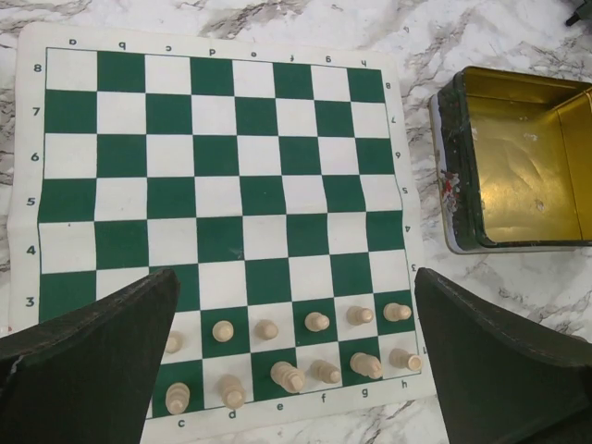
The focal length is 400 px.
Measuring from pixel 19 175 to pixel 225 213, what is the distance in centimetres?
15.3

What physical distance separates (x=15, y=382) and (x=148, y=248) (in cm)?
25.6

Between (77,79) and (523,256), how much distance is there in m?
0.444

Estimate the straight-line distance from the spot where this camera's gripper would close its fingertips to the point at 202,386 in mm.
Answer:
200

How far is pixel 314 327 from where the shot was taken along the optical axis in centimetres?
32.7

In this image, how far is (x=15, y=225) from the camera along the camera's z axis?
0.973 feet

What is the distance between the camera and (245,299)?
1.067 ft

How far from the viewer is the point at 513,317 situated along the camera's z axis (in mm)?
95

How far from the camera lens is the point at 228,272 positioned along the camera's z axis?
32.7 cm

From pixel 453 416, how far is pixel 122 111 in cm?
32.7

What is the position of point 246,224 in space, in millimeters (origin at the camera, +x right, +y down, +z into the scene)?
(-41, 2, 338)

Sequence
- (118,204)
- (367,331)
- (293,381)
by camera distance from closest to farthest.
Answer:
(293,381) < (118,204) < (367,331)

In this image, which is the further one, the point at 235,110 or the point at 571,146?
the point at 571,146

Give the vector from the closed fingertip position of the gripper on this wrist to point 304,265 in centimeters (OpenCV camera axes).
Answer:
(0.8, 1.6, 19.4)

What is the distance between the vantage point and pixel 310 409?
320 mm

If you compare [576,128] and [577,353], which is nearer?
[577,353]

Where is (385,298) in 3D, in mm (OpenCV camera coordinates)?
(80, 68, 354)

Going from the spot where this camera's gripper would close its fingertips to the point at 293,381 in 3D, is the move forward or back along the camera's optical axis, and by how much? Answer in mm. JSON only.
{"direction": "forward", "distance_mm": 141}

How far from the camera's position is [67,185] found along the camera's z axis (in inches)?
12.31

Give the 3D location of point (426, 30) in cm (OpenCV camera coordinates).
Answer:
(14.3, -21.0, 43.1)

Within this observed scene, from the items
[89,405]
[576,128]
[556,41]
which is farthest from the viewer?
[556,41]

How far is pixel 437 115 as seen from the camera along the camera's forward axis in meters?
0.396

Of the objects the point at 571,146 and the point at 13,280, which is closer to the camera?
the point at 13,280

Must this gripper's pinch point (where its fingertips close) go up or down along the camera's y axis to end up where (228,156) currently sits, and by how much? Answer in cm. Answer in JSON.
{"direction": "up", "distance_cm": 7.6}

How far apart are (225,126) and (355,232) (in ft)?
0.486

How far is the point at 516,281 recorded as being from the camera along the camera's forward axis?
392 millimetres

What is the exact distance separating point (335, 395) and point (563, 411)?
0.949 ft
